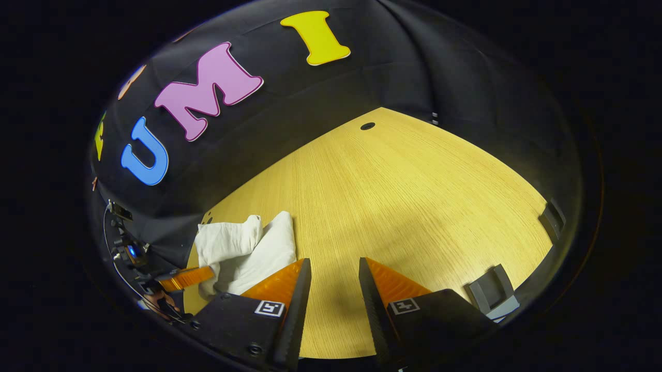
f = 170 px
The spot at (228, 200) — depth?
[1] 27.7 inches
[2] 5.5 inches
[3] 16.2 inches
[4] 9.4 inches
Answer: 1
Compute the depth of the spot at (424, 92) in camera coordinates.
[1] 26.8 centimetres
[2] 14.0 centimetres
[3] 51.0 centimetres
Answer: 3
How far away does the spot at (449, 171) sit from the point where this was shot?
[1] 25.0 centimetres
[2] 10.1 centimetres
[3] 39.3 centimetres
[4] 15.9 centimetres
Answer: 1
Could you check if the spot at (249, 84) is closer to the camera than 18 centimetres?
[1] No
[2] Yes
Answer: 1
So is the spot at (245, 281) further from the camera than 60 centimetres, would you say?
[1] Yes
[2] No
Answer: 2
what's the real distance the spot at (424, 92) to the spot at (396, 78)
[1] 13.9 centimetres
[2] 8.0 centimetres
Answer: 1
